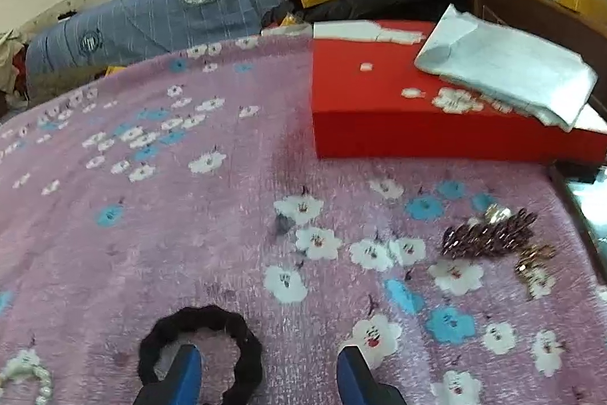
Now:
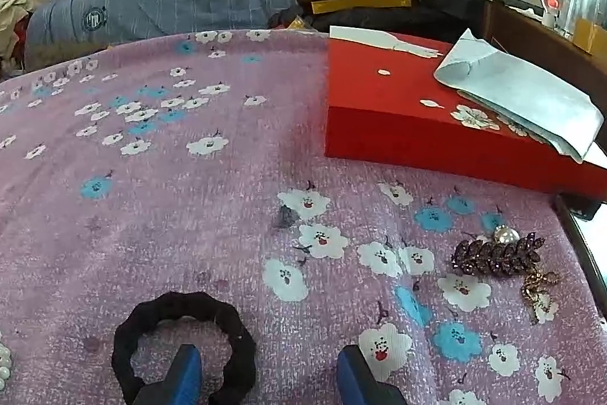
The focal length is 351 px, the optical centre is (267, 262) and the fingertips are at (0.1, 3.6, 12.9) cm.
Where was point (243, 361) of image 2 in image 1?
[250, 361]
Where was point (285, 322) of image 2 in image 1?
[287, 322]
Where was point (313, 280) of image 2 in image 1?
[311, 281]
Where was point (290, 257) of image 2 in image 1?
[289, 262]
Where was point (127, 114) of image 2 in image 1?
[131, 140]
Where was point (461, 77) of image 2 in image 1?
[442, 61]
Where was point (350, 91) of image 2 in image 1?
[333, 92]
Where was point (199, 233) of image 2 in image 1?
[206, 249]
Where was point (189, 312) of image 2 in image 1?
[203, 323]
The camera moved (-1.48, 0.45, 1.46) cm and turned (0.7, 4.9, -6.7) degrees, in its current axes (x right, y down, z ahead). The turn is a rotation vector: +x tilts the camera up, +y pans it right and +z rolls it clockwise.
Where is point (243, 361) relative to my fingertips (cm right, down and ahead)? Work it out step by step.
Same point in image 1: (250, 361)
Lens distortion: small
With the camera's turn undone = (250, 361) rotated by (-0.7, -4.9, 6.7) degrees = (208, 362)
Parallax in x = 208 - 243 = -35 px
Pixels from centre = 208 - 267 = -59 px
Depth = (focal length * move right - pixels from centre * move ahead) / parallax = (351 * (-1.48) - (-59) * 1.46) / (-35) = (-519.48 - (-86.14)) / (-35) = -433.34 / (-35) = 12.4 cm
Right of the camera = (x - centre x) * depth / focal length = (243 - 267) * 12.4 / 351 = -0.8 cm
Down from the camera = (y - centre y) * depth / focal length = (361 - 262) * 12.4 / 351 = 3.5 cm
Offset = (right, down, depth) - fingertips = (-0.8, 3.5, 12.4) - (0.1, 3.6, 12.9) = (-0.9, -0.1, -0.5) cm
Between the fingers? yes
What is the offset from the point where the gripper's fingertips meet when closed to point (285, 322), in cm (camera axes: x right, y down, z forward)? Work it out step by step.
Same point in image 1: (287, 322)
Lens distortion: small
With the camera's turn undone = (287, 322) rotated by (-0.7, -4.9, 6.7) degrees = (250, 327)
Parallax in x = 250 - 285 = -35 px
Pixels from centre = 250 - 267 = -17 px
Depth = (focal length * move right - pixels from centre * move ahead) / parallax = (351 * (-1.48) - (-17) * 1.46) / (-35) = (-519.48 - (-24.82)) / (-35) = -494.66 / (-35) = 14.1 cm
Right of the camera = (x - centre x) * depth / focal length = (285 - 267) * 14.1 / 351 = 0.7 cm
Down from the camera = (y - centre y) * depth / focal length = (322 - 262) * 14.1 / 351 = 2.4 cm
Offset = (right, down, depth) - fingertips = (0.7, 2.4, 14.1) - (0.1, 3.6, 12.9) = (0.6, -1.2, 1.2) cm
Between the fingers? maybe
